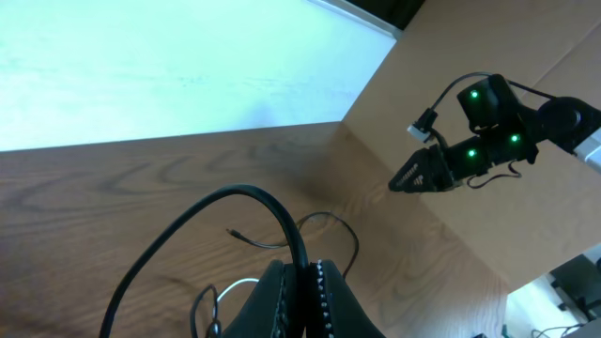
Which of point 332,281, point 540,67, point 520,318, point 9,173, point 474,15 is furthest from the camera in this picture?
point 520,318

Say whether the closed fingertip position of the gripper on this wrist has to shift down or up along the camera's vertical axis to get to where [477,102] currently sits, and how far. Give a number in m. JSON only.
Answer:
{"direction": "up", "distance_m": 0.133}

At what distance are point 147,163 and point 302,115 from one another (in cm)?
52.7

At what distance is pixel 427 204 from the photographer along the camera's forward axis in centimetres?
107.1

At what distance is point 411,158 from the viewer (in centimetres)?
49.1

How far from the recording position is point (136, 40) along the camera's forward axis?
1.508ft

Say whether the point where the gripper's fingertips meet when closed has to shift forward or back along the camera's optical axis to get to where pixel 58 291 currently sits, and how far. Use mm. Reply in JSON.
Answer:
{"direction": "forward", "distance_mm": 267}

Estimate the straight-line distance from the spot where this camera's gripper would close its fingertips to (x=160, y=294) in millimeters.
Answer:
404

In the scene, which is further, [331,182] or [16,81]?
[331,182]

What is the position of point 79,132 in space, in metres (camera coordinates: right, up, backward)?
(-0.373, 0.061, -0.505)

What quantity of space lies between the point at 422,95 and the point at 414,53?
13.7 cm

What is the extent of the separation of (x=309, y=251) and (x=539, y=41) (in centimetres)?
81.8

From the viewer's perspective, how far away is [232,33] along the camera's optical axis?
0.568 m

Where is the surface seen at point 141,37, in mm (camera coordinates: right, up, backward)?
(-246, 201, -460)

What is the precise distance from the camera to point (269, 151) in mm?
814

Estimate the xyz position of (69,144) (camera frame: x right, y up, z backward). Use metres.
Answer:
(-0.391, 0.042, -0.507)

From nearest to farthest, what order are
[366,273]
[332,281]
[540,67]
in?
[332,281]
[366,273]
[540,67]

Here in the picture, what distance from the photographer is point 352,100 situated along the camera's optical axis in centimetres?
115.3

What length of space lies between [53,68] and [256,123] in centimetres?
47.4

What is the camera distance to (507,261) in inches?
37.43

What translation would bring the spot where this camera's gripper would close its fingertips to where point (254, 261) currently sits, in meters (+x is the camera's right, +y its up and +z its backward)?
(-0.085, -0.129, -0.444)

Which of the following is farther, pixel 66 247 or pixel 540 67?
pixel 540 67

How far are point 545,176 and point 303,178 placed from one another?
2.238 feet

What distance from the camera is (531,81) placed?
83.1 centimetres

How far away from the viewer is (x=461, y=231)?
3.339ft

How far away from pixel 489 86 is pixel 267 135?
1.834 feet

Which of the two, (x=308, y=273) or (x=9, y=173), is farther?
(x=9, y=173)
